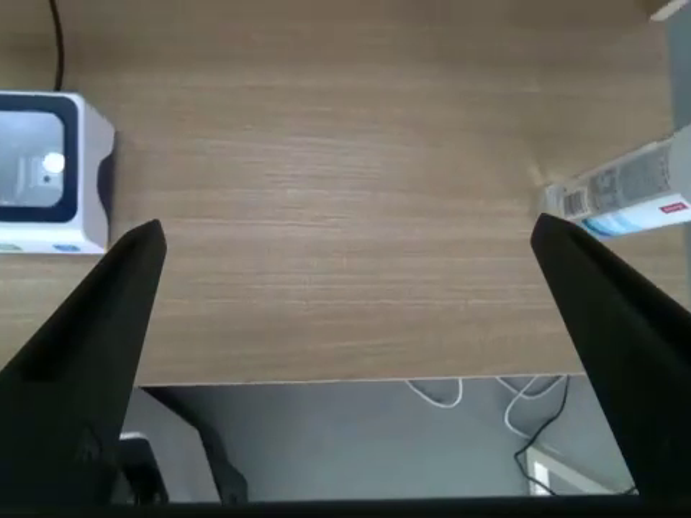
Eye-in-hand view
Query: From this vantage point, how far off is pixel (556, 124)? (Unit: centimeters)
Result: Around 44.9 cm.
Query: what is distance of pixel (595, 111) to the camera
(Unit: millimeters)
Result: Around 457 mm.
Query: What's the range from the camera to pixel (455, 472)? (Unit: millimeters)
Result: Around 1109 mm.
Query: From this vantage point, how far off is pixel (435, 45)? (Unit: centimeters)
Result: Around 44.1 cm.
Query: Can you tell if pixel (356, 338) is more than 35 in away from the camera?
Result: No.
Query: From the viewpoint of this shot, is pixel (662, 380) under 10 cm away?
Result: Yes.
